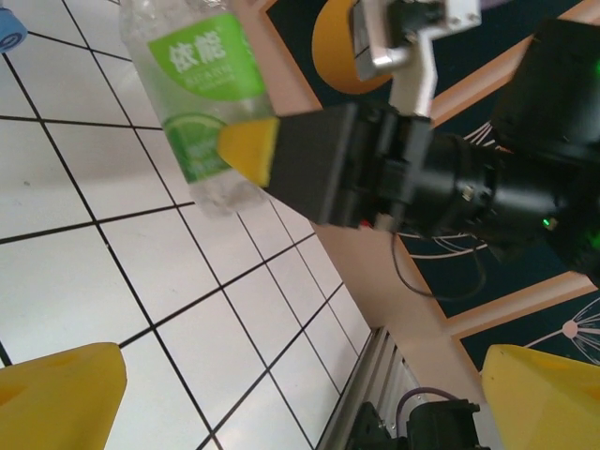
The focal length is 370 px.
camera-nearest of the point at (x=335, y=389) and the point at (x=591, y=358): point at (x=335, y=389)
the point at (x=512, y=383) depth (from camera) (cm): 8.2
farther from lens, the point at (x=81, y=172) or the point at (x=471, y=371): point at (x=471, y=371)
